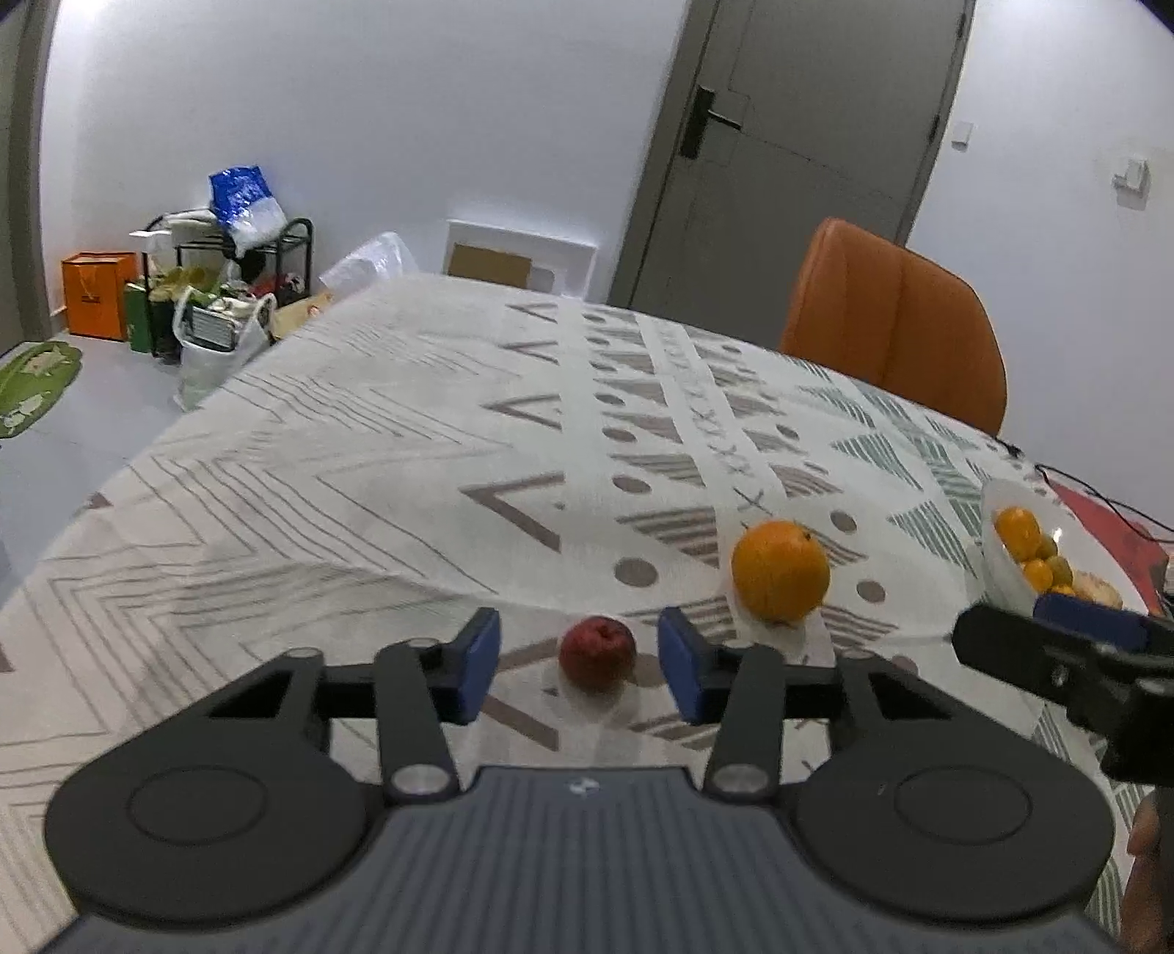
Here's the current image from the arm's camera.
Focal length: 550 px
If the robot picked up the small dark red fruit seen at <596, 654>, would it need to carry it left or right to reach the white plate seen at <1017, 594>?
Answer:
Right.
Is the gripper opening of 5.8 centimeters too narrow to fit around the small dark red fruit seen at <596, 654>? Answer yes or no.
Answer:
No.
